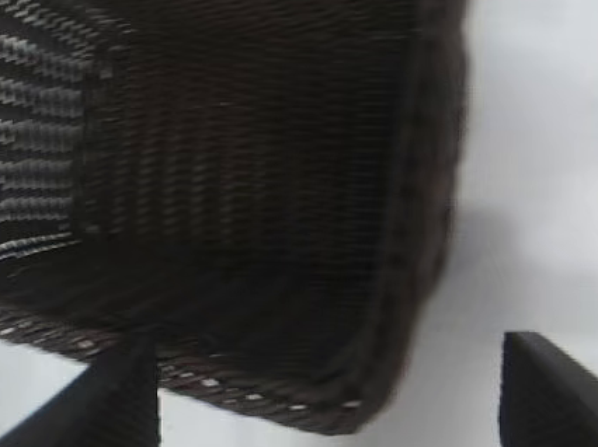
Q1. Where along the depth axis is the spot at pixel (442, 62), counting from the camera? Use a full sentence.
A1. Judging by eye, the spot at pixel (442, 62) is 0.215 meters from the camera.

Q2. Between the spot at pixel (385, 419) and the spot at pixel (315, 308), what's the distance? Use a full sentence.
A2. The real-world distance between the spot at pixel (385, 419) and the spot at pixel (315, 308) is approximately 0.061 meters.

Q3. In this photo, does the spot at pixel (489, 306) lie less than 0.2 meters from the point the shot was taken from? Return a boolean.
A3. false

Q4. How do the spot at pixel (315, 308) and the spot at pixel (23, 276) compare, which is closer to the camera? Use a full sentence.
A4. Comparing the spot at pixel (315, 308) with the spot at pixel (23, 276), the nearer to the camera is the spot at pixel (315, 308).

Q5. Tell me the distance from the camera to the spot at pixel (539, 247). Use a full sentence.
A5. In this image, the depth of the spot at pixel (539, 247) is roughly 0.294 meters.

